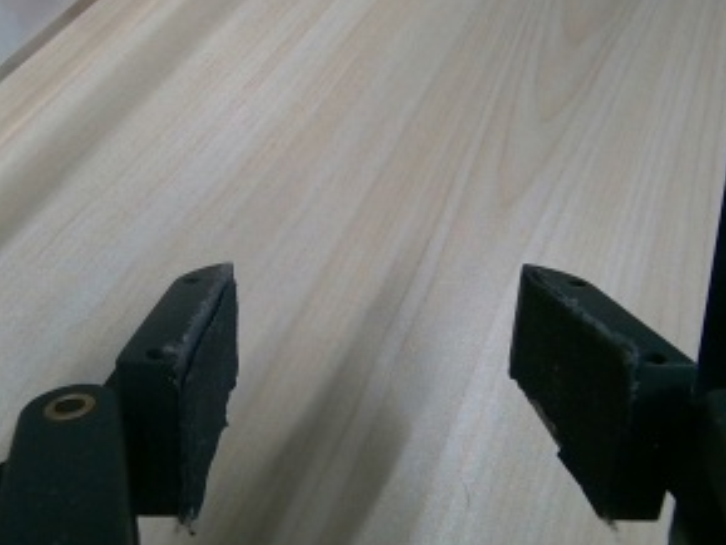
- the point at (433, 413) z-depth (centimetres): 13.5
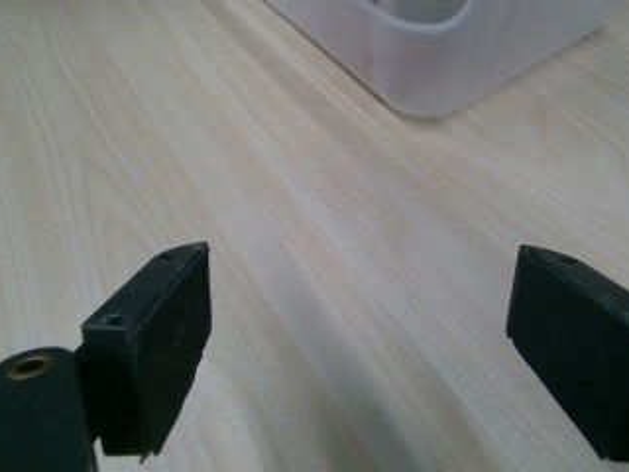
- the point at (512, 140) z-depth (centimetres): 18.0
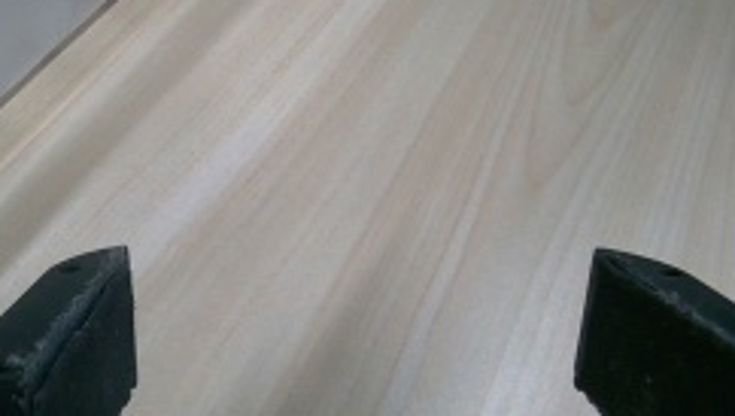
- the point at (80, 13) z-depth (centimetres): 16.8
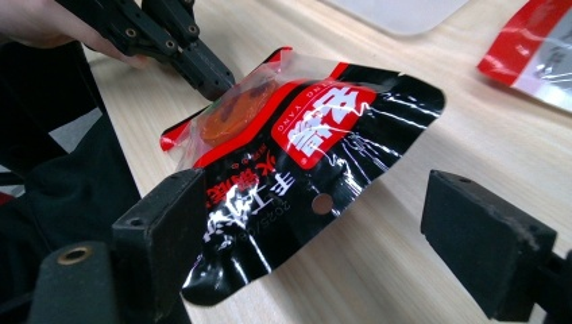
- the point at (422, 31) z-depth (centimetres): 19.0
